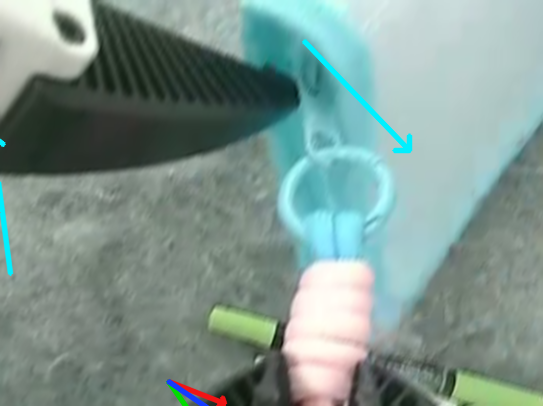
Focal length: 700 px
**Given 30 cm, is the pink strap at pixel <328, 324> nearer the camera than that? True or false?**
true

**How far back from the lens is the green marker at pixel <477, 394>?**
approx. 27.4 cm

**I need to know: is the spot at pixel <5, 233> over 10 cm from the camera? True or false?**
true

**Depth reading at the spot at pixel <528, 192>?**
approx. 31.3 cm

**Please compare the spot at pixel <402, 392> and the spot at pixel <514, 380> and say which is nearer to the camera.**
the spot at pixel <402, 392>

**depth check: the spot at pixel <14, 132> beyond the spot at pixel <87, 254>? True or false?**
false

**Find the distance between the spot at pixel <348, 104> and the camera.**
approx. 18.2 cm

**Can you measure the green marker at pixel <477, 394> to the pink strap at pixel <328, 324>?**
approx. 16.5 cm

